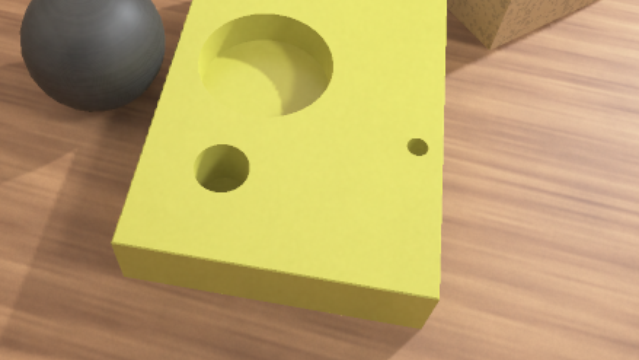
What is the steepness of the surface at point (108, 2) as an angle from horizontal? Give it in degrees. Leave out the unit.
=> 23
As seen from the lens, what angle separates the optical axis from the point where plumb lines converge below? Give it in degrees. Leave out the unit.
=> 31
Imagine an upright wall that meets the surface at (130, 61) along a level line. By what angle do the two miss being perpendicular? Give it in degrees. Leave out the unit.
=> 69
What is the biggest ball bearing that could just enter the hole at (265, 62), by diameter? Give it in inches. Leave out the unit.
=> 2
